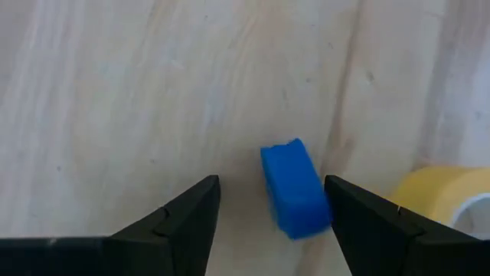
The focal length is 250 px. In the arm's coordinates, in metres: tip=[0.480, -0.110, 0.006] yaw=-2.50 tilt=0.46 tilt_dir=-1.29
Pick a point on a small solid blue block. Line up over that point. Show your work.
Small solid blue block: pixel (295, 191)
Where the gripper would land: (269, 183)
Gap right in the picture ≈ 0.005 m
Gap up in the picture ≈ -0.001 m
Picture right, in the arm's axes = (cos(yaw), sin(yaw)) = (cos(-2.50), sin(-2.50)) = (-0.801, -0.598)
Picture up, in the arm's axes = (-sin(yaw), cos(yaw)) = (0.598, -0.801)
Move = gap right × picture right + gap up × picture up = 0.005 × (-0.801, -0.598) + (-0.001) × (0.598, -0.801) = (-0.005, -0.002) m
Target = tip + move = (0.480, -0.110) + (-0.005, -0.002) = (0.475, -0.112) m
Length of the move = √((-0.005)² + (-0.002)²) = 0.005 m
Lined up before the move (within 0.02 m)? 0.005 < 0.02, so yes
